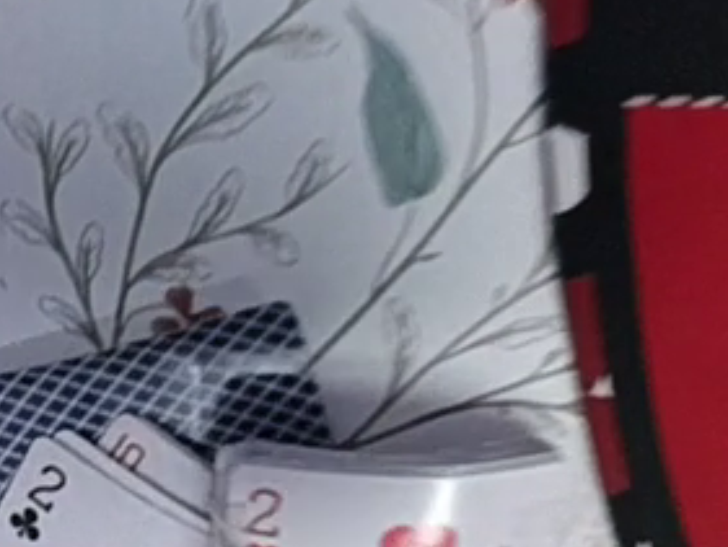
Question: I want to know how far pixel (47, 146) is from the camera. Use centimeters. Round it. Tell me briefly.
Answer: The camera is 14 cm from pixel (47, 146).

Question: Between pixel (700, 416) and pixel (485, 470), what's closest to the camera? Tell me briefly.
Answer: That would be pixel (485, 470).

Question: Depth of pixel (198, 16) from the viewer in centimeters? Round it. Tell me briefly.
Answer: Approximately 15 cm.

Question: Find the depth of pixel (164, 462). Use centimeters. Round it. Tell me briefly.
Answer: Roughly 15 cm.

